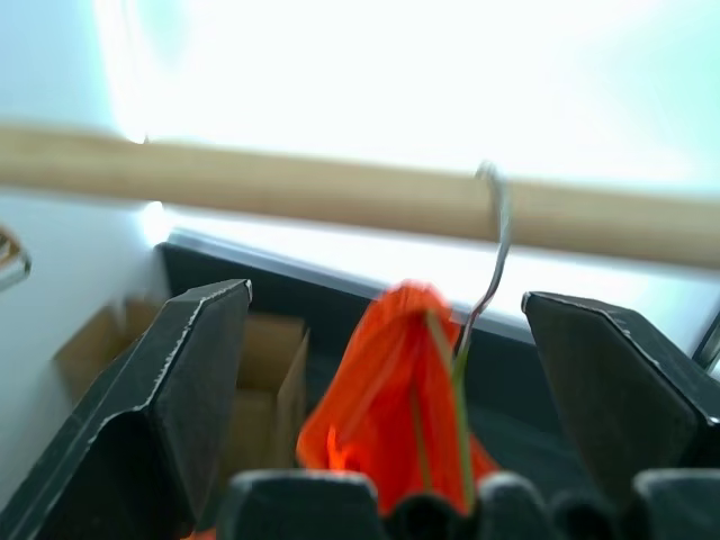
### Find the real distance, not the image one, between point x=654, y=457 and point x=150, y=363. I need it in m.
About 0.076 meters.

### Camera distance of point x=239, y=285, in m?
About 0.098 meters.

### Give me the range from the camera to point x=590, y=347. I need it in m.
About 0.080 meters.

